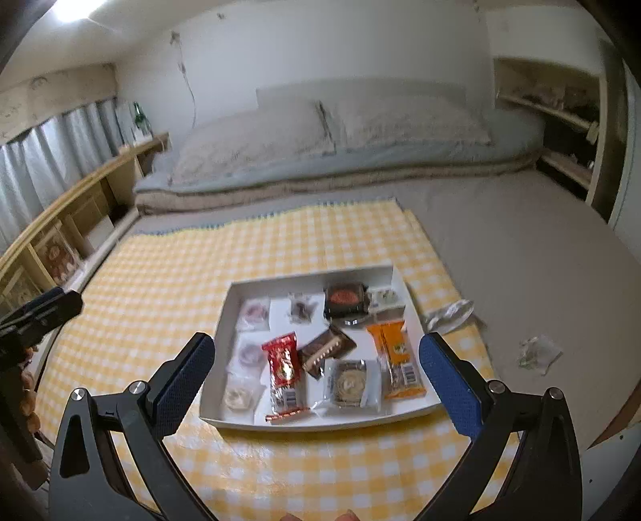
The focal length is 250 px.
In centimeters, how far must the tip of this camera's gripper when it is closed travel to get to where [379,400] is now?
20.4

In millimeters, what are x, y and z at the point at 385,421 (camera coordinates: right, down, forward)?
(83, 186, 242)

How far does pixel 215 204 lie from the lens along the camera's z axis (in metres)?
0.864

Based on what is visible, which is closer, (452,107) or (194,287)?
(194,287)

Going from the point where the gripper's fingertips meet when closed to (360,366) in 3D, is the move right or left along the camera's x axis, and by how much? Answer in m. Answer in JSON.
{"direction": "right", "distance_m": 0.059}

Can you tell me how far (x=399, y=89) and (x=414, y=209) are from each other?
0.853 metres

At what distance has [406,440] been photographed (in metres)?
0.234

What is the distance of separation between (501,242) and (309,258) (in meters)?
0.499

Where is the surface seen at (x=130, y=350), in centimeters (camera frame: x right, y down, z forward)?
(-38.6, 17.9, 38.8)

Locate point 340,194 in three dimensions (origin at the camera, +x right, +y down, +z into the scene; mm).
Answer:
(86, -240, 819)

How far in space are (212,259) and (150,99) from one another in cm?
117.5

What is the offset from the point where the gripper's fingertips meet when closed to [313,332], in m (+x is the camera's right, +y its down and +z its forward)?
(-0.004, 0.075, 0.268)

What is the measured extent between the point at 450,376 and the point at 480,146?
1088 millimetres

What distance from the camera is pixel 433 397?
260mm

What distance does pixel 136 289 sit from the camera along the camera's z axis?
1.746 feet

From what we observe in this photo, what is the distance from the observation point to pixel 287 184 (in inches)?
33.61

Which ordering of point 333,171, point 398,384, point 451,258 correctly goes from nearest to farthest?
1. point 398,384
2. point 451,258
3. point 333,171

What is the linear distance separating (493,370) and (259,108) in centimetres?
135.3

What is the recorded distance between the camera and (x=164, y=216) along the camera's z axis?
0.866 meters

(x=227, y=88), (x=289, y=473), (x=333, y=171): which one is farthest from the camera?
(x=227, y=88)

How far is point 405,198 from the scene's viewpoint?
0.720m

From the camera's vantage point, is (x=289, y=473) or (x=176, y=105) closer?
(x=289, y=473)

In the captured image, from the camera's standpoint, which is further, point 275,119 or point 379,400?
point 275,119

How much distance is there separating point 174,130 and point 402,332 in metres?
1.458

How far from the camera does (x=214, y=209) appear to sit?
867 mm

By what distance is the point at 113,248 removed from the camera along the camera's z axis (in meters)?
0.724

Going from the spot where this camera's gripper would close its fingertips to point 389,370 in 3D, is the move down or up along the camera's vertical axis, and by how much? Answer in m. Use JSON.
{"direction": "down", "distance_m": 0.108}
